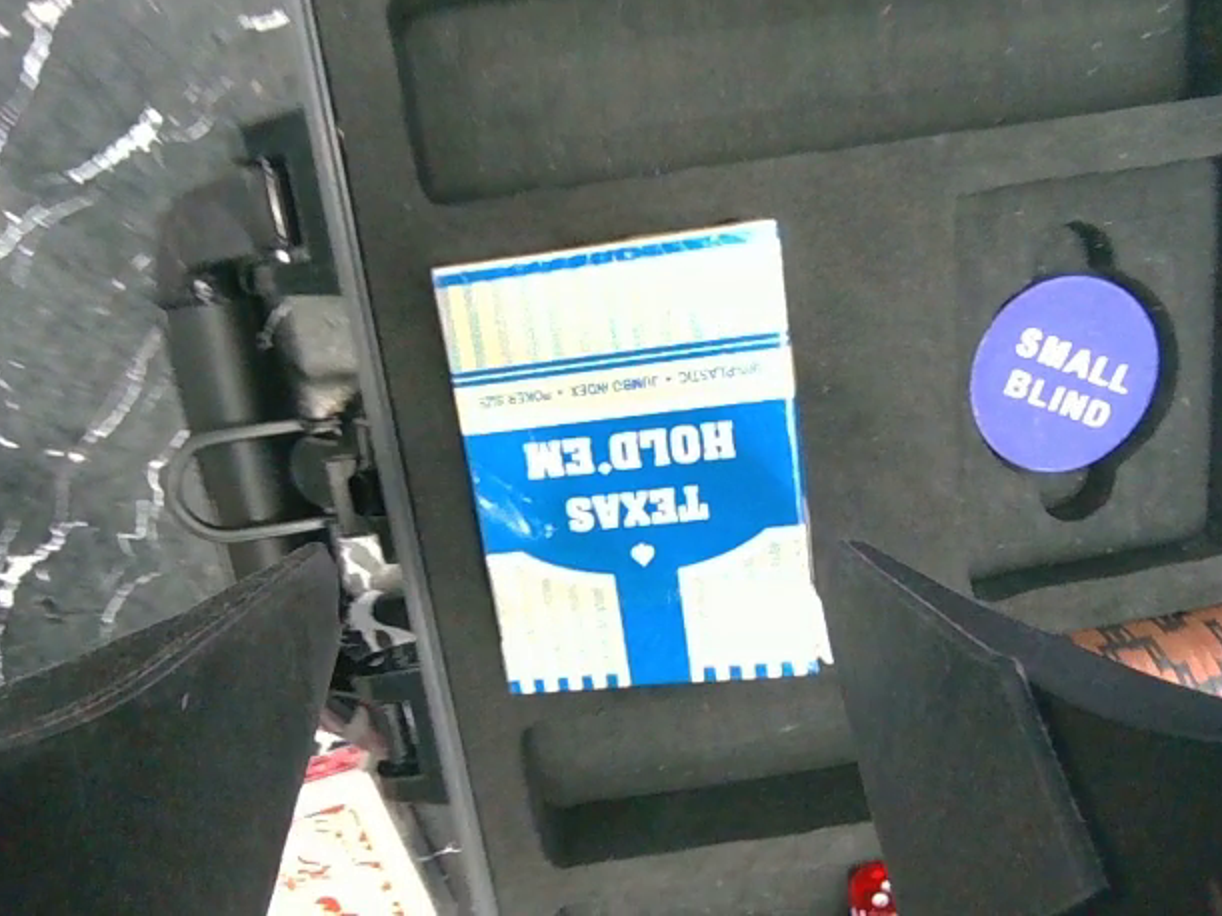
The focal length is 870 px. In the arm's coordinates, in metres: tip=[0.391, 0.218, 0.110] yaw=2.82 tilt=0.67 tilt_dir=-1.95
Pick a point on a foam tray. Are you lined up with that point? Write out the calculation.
Foam tray: pixel (961, 111)
Where the gripper would land if it went straight down: (576, 514)
Error right in the image ≈ 0.087 m
Error up in the image ≈ 0.083 m
Image right, in the arm's axes = (cos(yaw), sin(yaw)) = (cos(2.82), sin(2.82)) = (-0.949, 0.316)
Image up, in the arm's axes = (-sin(yaw), cos(yaw)) = (-0.316, -0.949)
Move = error right × image right + error up × image up = 0.087 × (-0.949, 0.316) + 0.083 × (-0.316, -0.949) = (-0.109, -0.051) m
Target = tip + move = (0.391, 0.218) + (-0.109, -0.051) = (0.282, 0.167) m
Distance to move = √((-0.109)² + (-0.051)²) = 0.120 m
Lined up (within 0.02 m)? 0.120 ≥ 0.02, so no
